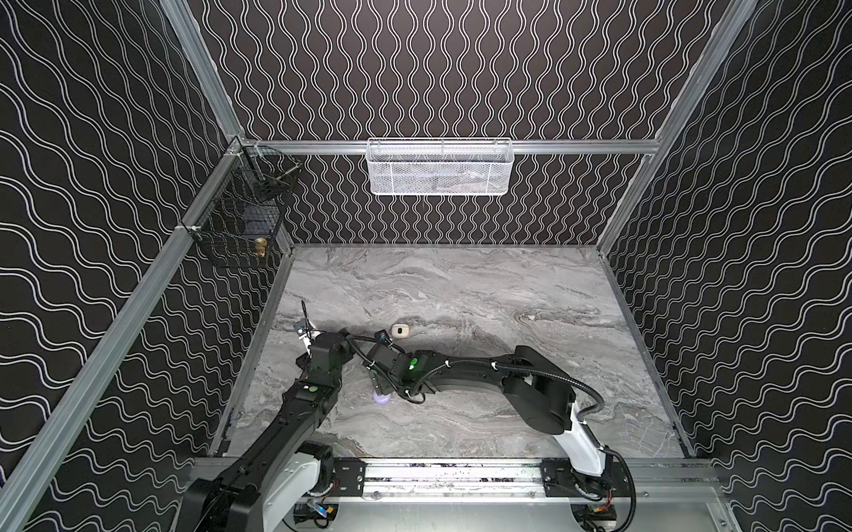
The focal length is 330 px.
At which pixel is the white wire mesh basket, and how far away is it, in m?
(467, 170), 0.967 m
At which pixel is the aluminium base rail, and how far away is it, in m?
(383, 479), 0.773 m
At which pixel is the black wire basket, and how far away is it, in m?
(237, 216), 0.952 m
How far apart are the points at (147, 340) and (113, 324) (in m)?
0.09
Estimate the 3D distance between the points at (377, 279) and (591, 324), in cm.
70.3
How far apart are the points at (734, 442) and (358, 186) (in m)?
1.17
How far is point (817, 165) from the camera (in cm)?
55.7
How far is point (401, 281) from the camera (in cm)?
113.0
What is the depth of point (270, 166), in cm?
101.5
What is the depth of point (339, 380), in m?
0.69
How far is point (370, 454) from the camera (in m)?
0.80
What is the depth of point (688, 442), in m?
0.86
